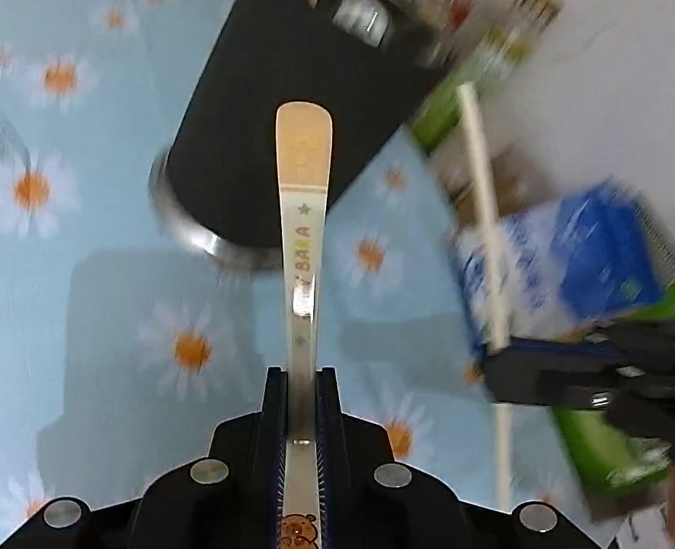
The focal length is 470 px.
Operator: Estimate how far from the lens the point at [164, 169] is.
[1] 28 cm [2] 58 cm
Robot: 1
Operator: The metal spoon at [305, 199] and the point at [469, 430]: which of them is farther from the lens?
[1] the point at [469, 430] [2] the metal spoon at [305, 199]
Robot: 1
Operator: Who is nearer to the camera, the point at [104, 212] or the point at [60, 285]?
[1] the point at [60, 285] [2] the point at [104, 212]
Robot: 1
Operator: Can you tell me which is farther away, the point at [158, 412] or the point at [625, 90]?
[1] the point at [625, 90] [2] the point at [158, 412]
Robot: 1
Operator: Say the depth of the point at [215, 104].
[1] 44 cm [2] 21 cm [3] 31 cm [4] 15 cm
Robot: 2
Operator: Work out how far the metal spoon at [305, 199] is from the point at [104, 212].
[1] 31 cm [2] 54 cm [3] 95 cm [4] 17 cm
Robot: 4
